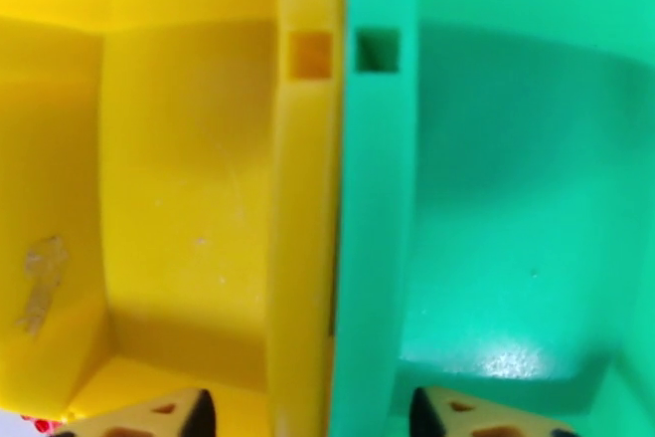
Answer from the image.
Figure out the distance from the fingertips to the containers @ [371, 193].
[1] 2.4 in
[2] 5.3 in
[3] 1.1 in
[1]
